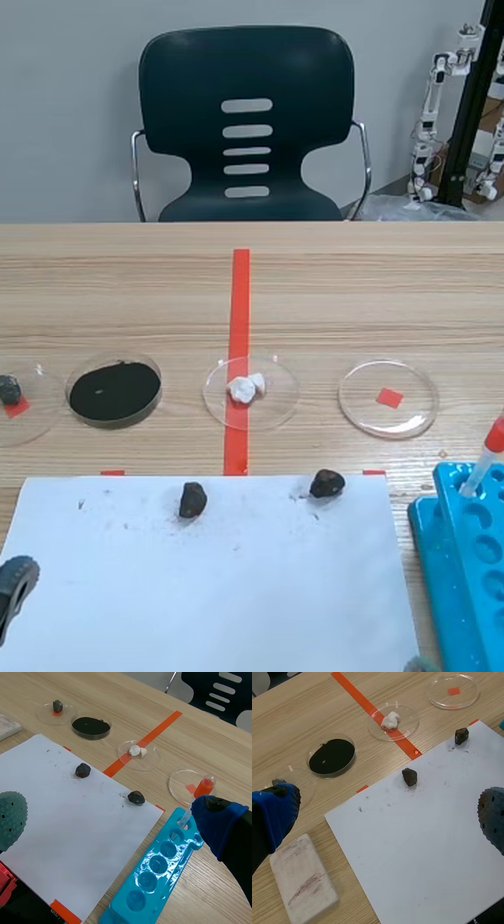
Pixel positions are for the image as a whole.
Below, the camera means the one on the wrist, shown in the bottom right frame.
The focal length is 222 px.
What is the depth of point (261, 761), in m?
0.422
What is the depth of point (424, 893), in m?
0.258
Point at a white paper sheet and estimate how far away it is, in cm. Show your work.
Location: (435, 840)
Opposite edges: (410, 762), (496, 901)
Size in pixels = sqrt((496 - 410)^2 + (901 - 762)^2) = 163 px
Physical size: about 21.2 cm
Depth = focal length * physical size / size in pixels = 222 * 21.2 / 163 = 28.9 cm
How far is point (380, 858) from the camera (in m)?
0.287
